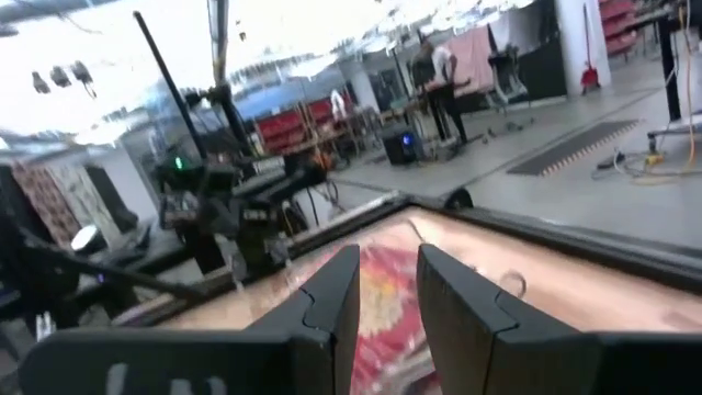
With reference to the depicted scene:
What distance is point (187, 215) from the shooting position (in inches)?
23.09

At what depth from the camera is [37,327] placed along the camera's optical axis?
63.0cm

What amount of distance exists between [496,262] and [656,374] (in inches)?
18.25

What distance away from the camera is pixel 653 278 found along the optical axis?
1.069 ft

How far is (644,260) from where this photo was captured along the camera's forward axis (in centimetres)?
34.0

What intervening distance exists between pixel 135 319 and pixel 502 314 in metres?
0.84

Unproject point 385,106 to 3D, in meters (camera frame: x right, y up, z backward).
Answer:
(0.449, 1.235, -4.789)

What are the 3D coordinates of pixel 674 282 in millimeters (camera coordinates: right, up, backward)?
(285, -74, -312)

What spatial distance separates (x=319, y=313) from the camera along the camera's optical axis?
65 millimetres

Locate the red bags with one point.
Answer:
[378, 291]

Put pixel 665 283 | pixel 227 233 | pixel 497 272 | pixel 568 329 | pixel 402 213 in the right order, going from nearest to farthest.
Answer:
pixel 568 329 < pixel 665 283 < pixel 497 272 < pixel 227 233 < pixel 402 213

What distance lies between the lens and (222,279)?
0.75m

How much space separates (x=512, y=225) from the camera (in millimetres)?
525

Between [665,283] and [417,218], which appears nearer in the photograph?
[665,283]

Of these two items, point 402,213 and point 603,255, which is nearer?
point 603,255

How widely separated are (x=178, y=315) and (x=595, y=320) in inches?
27.70

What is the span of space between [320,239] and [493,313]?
76.9 centimetres

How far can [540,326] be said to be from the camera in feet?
0.20
